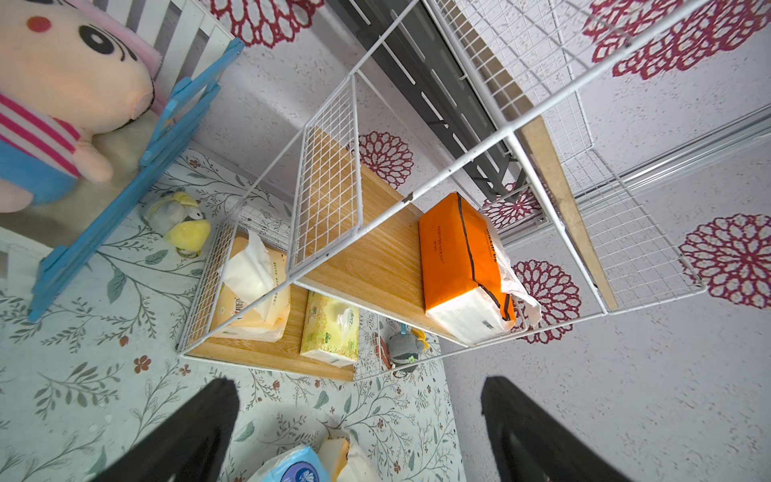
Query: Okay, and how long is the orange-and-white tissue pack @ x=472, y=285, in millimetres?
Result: 175 mm
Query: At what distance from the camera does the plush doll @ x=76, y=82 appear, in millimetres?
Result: 223 mm
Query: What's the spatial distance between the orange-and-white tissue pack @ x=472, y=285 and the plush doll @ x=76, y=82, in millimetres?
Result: 389 mm
